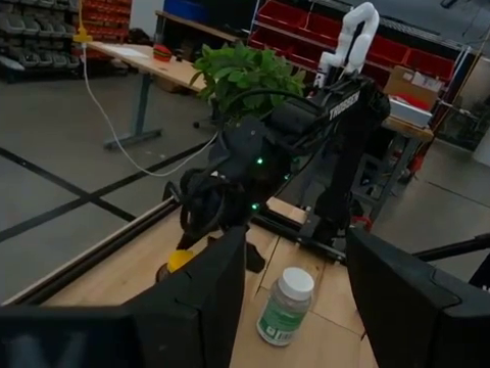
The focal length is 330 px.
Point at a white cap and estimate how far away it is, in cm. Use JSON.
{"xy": [297, 281], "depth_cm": 47.3}
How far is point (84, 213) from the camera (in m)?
1.884
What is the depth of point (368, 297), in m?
0.088
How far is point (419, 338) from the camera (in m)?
0.065
